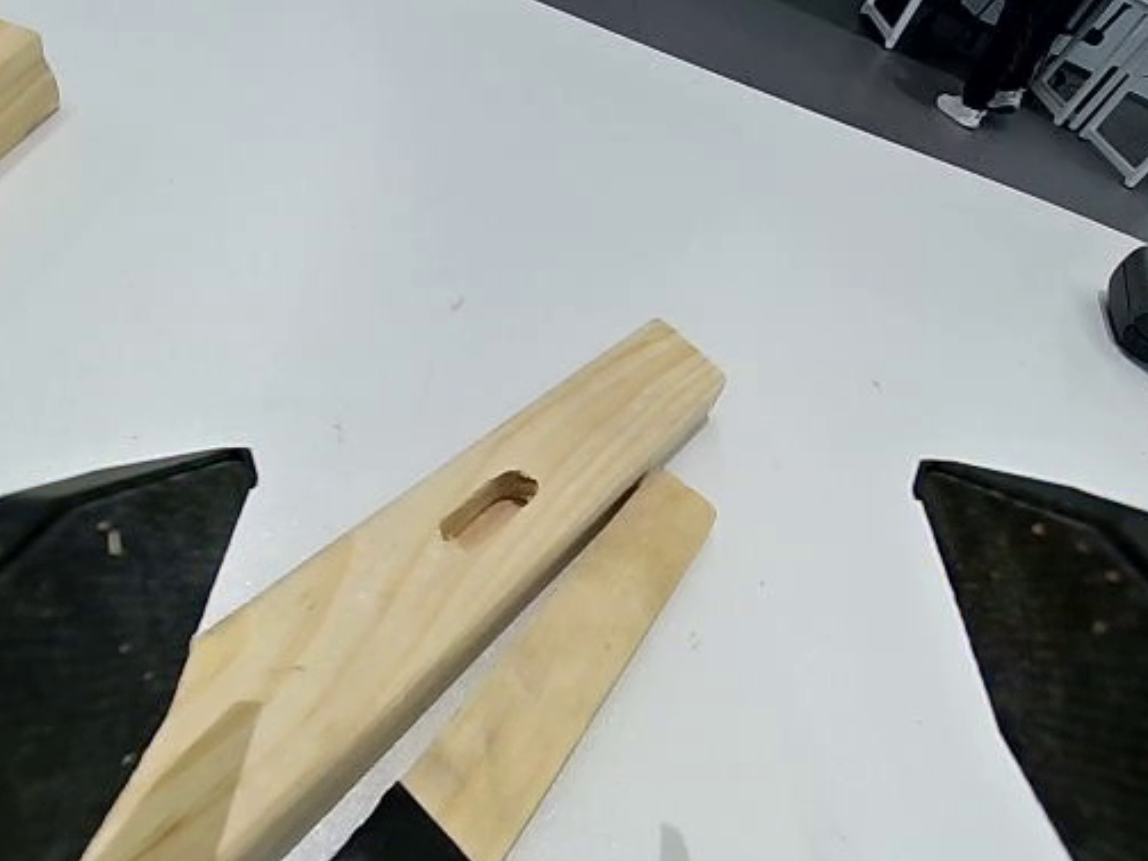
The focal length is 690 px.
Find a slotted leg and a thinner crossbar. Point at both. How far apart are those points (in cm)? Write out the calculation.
Slotted leg: at (434, 588), depth ≈ 15.9 cm
Thinner crossbar: at (548, 677), depth ≈ 16.4 cm
Gap in the image plane ≈ 3.4 cm
Depth gap = 16.4 - 15.9 = 0.5 cm
Straight-line distance = √(gap in the image plane² + depth gap²) = √(3.4² + 0.5²) = 3.4 cm
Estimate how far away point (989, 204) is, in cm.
51.5
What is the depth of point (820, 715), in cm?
19.3
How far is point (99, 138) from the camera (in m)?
0.240
